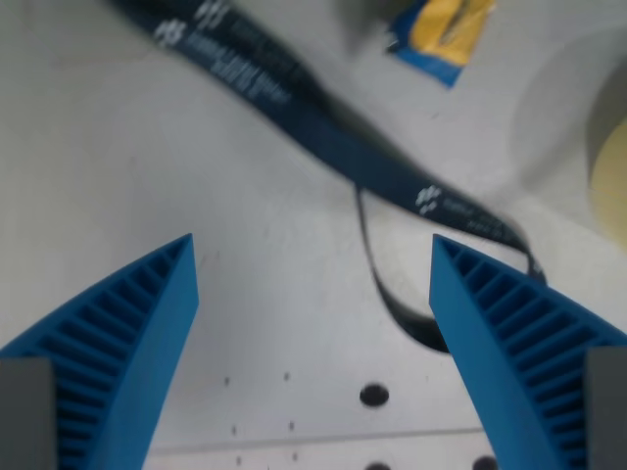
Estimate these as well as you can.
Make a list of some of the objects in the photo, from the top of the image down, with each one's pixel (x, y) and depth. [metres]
1. black lanyard: [215, 36], 0.273 m
2. yellow and blue wrapper: [439, 38], 0.252 m

